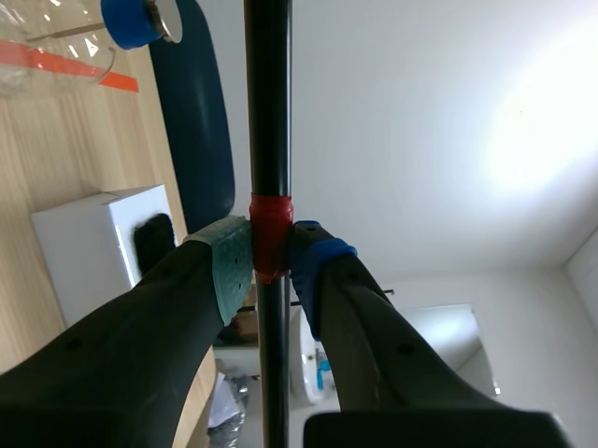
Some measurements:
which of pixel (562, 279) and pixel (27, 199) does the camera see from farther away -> pixel (562, 279)
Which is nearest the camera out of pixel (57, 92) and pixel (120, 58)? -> pixel (57, 92)
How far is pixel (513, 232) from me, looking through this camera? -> 217 cm
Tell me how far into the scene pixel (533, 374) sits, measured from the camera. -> 221 cm
